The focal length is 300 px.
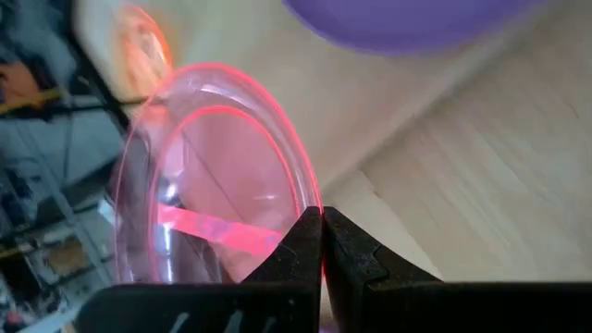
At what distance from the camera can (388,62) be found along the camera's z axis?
0.187 metres

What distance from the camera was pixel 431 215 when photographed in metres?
0.241

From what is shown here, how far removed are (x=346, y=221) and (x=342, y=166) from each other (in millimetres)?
144

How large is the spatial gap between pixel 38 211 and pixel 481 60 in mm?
3462

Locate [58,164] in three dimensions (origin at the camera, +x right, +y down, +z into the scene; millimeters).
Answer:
(-2985, -71, 3689)

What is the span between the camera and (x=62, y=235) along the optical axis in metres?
2.620

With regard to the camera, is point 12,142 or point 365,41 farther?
point 12,142

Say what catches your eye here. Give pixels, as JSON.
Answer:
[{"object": "translucent pink-red plate", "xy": [217, 193]}]

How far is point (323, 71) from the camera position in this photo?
0.709 ft

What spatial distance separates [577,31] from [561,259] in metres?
0.141

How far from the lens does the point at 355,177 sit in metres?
0.274

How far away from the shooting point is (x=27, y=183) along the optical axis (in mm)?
3198

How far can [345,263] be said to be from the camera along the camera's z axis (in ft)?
0.242

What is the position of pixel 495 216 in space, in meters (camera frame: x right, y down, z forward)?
(0.141, 0.034, 0.213)

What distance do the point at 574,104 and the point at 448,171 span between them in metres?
0.080

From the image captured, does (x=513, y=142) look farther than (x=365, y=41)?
Yes

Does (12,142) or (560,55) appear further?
(12,142)

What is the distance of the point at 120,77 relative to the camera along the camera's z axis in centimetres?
47.7
